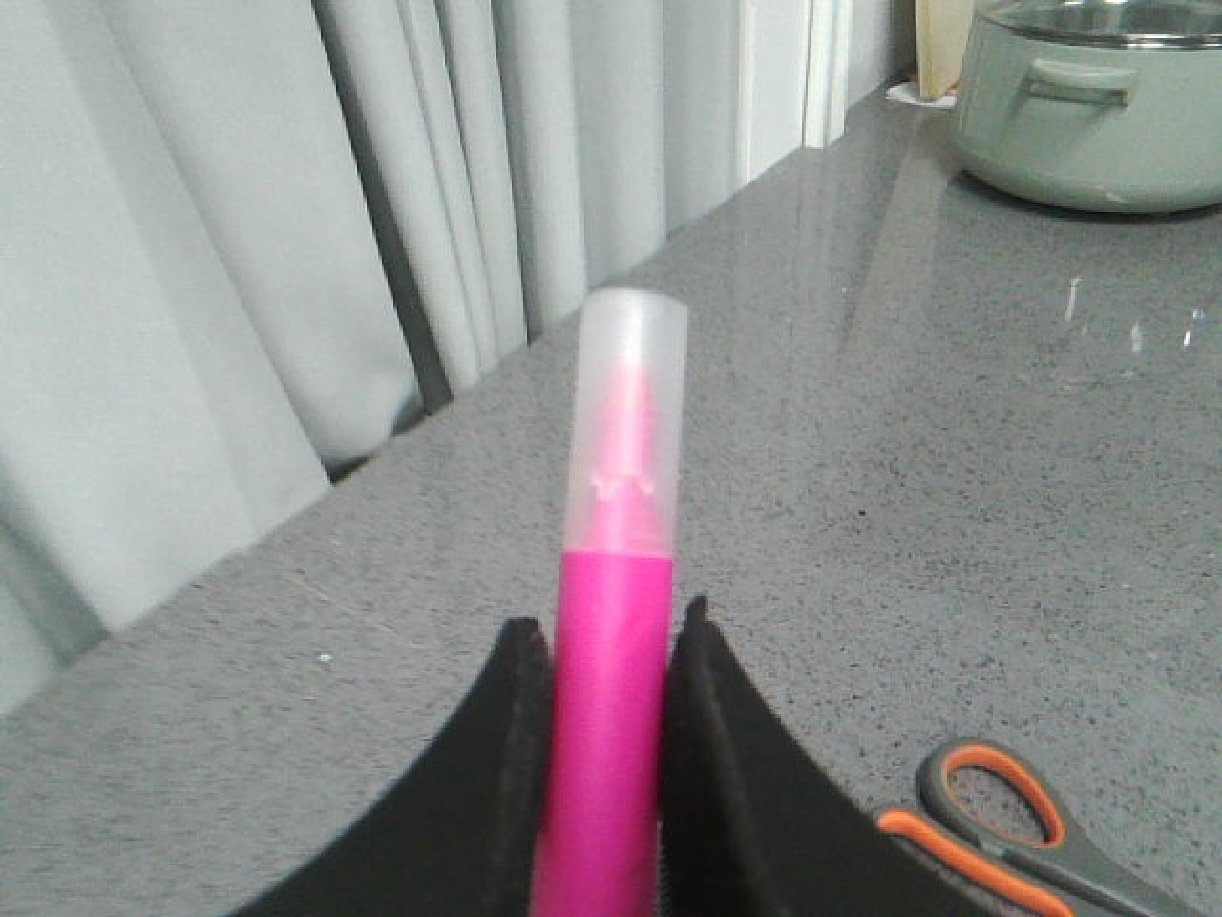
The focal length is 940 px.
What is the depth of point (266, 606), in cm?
44.7
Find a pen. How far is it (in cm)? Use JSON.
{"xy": [596, 854], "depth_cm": 9.9}
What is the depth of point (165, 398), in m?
0.415
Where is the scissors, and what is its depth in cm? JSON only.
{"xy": [1058, 877], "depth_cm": 31.1}
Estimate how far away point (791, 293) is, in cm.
68.1
